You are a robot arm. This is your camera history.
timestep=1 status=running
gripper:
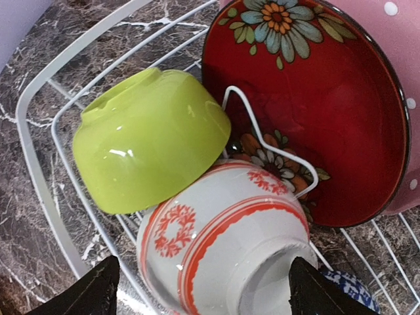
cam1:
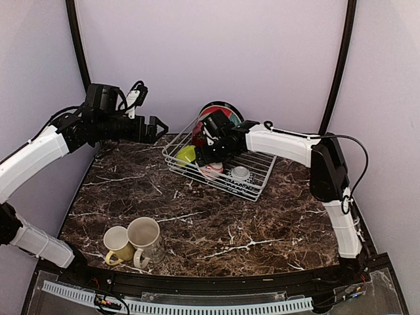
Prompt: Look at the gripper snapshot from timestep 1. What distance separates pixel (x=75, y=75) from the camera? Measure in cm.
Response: around 27.3 centimetres

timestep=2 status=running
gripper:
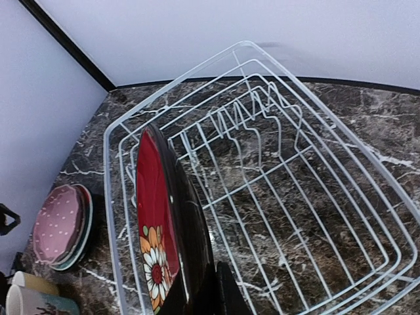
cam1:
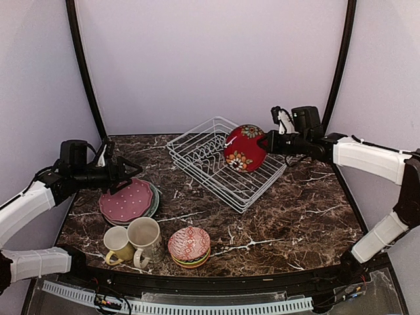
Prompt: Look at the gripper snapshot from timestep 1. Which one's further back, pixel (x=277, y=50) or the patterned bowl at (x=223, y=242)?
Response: pixel (x=277, y=50)

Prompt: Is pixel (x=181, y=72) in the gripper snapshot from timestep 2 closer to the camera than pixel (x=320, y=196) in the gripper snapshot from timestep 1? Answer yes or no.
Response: no

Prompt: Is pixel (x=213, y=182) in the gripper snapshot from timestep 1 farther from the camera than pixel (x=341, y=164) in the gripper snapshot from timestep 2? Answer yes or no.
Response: no

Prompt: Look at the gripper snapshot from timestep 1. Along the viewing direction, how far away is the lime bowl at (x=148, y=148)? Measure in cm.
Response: around 10.6 centimetres

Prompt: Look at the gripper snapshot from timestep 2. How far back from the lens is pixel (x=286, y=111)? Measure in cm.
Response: around 37.5 centimetres

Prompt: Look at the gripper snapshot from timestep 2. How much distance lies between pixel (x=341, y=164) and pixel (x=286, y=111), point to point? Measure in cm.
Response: around 14.4 centimetres

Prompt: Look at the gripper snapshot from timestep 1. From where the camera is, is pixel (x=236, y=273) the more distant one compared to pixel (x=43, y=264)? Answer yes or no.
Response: no

